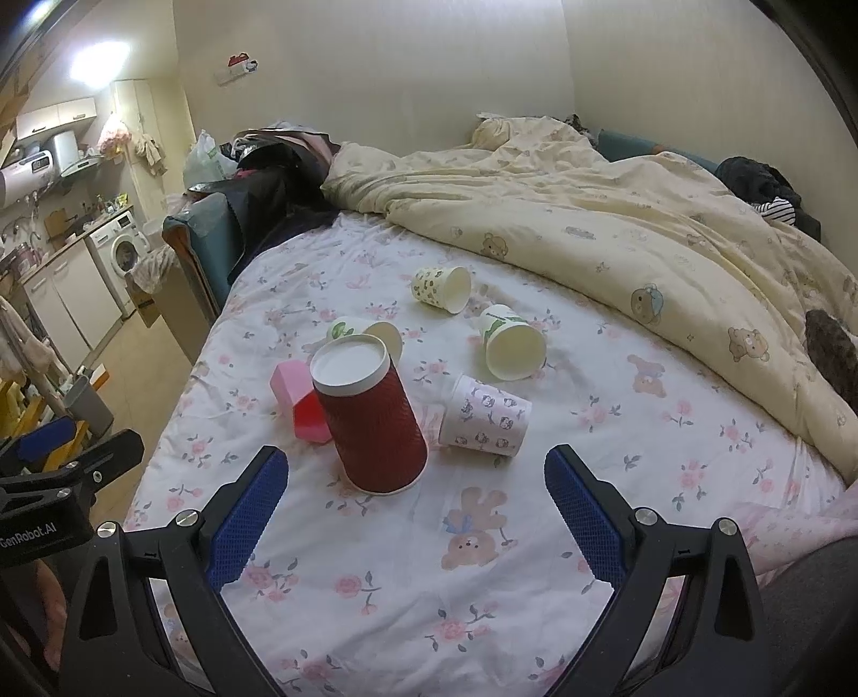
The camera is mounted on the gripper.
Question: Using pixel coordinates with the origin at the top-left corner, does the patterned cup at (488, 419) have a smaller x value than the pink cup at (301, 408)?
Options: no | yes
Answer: no

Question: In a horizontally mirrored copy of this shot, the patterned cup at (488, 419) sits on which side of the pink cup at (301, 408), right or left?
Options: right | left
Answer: left

